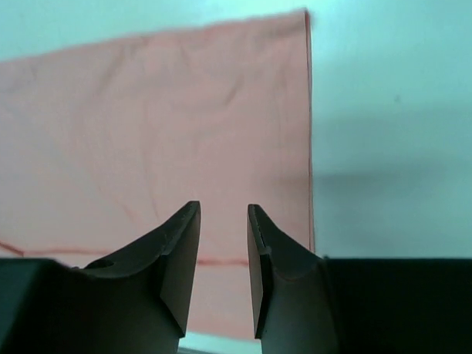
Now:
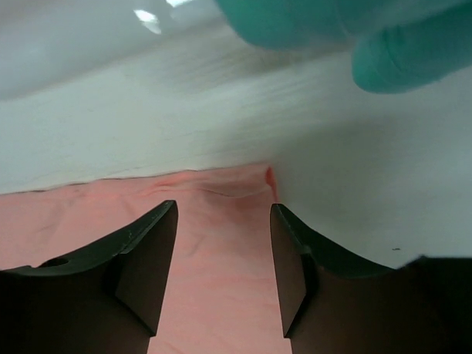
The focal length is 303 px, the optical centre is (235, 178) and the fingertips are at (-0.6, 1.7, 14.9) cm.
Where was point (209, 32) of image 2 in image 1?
out of view
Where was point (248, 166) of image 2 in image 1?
[286, 14]
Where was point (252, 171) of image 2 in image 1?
[289, 19]
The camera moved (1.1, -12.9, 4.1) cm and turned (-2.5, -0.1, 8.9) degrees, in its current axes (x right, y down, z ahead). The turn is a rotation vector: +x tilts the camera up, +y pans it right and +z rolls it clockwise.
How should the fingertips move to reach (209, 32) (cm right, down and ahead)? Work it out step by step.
In image 1: out of view, so can't triangulate
Estimated depth: about 15.0 cm
Right of the camera = (x - centre x) * depth / focal length = (209 - 235) * 15.0 / 303 = -1.3 cm
Down from the camera = (y - centre y) * depth / focal length = (32 - 178) * 15.0 / 303 = -7.2 cm
Offset = (right, down, depth) - fingertips = (-1.3, -7.2, 15.0) - (-0.6, 1.7, 14.9) = (-0.7, -8.9, 0.1) cm
Is that point where the fingertips would close? no
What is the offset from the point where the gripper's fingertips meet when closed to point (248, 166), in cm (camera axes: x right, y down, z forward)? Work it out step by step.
In image 1: (286, 14)
Lens distortion: small
Corrected for the turn = (286, 14) rotated by (2.5, 0.1, -8.9) degrees = (260, -10)
Disparity in y = -10 - 166 = -176 px
Pixels from centre = -10 - 178 = -188 px
Depth = (focal length * move down - pixels from centre * move ahead) / disparity = (303 * (-12.9) - (-188) * 4.1) / (-176) = (-3908.7 - (-770.8)) / (-176) = -3137.9 / (-176) = 17.8 cm
Right of the camera = (x - centre x) * depth / focal length = (248 - 235) * 17.8 / 303 = 0.8 cm
Down from the camera = (y - centre y) * depth / focal length = (166 - 178) * 17.8 / 303 = -0.7 cm
Offset = (right, down, depth) - fingertips = (0.8, -0.7, 17.8) - (-0.6, 1.7, 14.9) = (1.4, -2.4, 2.9) cm
Is that point where the fingertips would close? no
